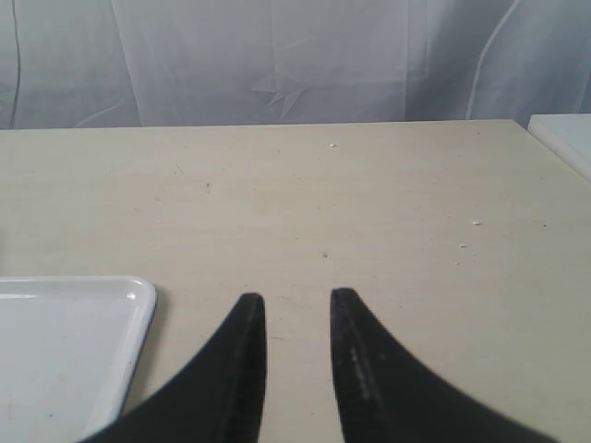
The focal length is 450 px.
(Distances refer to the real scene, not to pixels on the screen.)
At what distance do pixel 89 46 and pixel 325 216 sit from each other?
55.7 cm

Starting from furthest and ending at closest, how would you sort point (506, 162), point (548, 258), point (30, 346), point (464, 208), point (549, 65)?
1. point (549, 65)
2. point (506, 162)
3. point (464, 208)
4. point (548, 258)
5. point (30, 346)

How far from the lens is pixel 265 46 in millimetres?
756

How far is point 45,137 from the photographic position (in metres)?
0.667

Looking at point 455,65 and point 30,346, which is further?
point 455,65

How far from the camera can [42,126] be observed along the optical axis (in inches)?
33.79

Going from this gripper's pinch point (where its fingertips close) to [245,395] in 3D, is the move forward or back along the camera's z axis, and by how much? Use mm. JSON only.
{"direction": "back", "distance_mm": 41}

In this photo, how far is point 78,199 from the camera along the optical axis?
513mm

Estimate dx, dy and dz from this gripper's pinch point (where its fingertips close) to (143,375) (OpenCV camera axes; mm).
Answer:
(-103, 82, 189)

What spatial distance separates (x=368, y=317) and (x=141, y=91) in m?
0.795

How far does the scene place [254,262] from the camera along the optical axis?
1.329 feet

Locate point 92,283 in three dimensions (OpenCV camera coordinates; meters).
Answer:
(-0.167, 0.067, 0.380)

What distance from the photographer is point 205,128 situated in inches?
26.98

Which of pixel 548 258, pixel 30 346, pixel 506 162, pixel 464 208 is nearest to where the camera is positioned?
pixel 30 346

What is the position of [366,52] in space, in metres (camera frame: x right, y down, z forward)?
(0.118, -0.248, 0.750)

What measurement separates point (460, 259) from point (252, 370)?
35.0 cm

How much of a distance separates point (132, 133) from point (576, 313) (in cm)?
59.3

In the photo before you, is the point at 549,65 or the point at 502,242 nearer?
the point at 502,242

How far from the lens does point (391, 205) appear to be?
0.481 metres

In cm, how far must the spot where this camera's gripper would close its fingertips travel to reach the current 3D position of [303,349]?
21.5

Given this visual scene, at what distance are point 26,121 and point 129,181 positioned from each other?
0.444 meters

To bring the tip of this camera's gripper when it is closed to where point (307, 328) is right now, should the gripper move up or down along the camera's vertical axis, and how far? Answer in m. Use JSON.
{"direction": "down", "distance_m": 0.060}

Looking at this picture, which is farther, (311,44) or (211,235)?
(311,44)

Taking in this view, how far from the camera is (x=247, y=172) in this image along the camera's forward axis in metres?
0.556

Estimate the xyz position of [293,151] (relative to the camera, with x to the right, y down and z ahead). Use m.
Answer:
(-0.001, -0.068, 0.599)

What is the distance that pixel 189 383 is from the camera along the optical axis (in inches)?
2.95

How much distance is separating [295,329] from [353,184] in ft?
0.740
